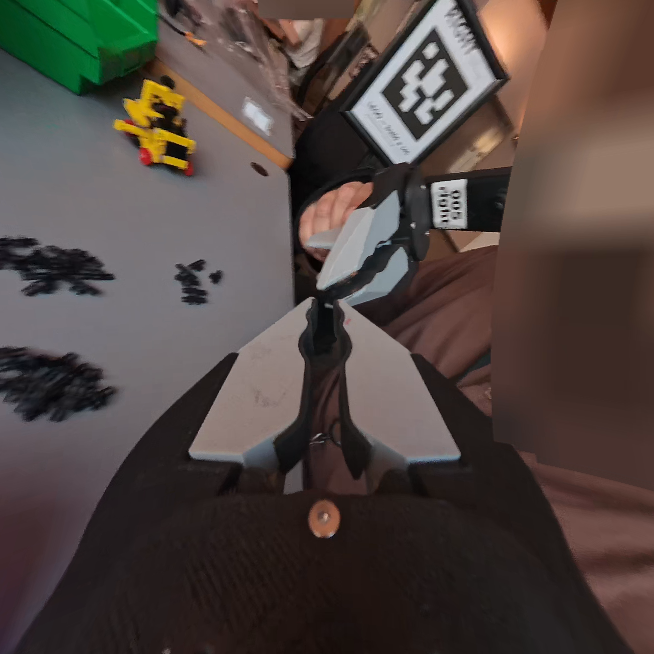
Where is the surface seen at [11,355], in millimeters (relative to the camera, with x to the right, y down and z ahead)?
(-179, 16, 156)

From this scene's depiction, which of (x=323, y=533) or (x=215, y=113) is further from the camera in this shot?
(x=215, y=113)

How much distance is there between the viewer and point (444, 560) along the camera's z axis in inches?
1.77

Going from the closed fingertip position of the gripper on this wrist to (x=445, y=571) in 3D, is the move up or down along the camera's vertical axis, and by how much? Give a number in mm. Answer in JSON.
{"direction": "down", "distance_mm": 54}

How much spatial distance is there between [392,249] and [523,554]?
0.188m

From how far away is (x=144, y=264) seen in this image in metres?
0.248

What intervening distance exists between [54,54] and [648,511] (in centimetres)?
65.8

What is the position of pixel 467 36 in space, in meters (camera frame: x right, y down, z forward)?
(0.303, -0.626, 0.590)

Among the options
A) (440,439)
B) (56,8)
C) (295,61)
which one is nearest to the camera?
(440,439)

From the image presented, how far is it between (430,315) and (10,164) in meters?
0.418

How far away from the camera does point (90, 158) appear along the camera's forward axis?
275 mm

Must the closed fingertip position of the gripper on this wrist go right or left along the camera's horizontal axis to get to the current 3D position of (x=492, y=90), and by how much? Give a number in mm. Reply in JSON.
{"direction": "right", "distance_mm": 392}

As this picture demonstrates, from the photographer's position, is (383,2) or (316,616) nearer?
(316,616)

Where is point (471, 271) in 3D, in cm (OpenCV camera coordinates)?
(19.6, -7.5, 37.1)

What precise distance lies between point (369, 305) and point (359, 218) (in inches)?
11.70

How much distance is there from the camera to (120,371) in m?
0.188

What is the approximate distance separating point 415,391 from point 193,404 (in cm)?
6.3

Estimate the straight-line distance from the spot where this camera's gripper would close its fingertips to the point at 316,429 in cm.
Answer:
20.7

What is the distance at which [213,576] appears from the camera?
0.141 ft

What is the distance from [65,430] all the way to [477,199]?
0.316 meters

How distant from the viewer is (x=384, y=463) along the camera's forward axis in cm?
6.6

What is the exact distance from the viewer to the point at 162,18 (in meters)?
0.544

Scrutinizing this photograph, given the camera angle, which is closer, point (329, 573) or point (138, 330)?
point (329, 573)

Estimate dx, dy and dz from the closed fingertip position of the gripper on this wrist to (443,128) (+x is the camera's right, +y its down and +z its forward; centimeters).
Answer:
(30.0, -49.6, 55.5)

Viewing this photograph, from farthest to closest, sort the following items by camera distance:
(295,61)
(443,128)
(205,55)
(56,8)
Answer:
(295,61) → (443,128) → (205,55) → (56,8)

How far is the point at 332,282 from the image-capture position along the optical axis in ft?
0.518

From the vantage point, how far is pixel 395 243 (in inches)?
9.05
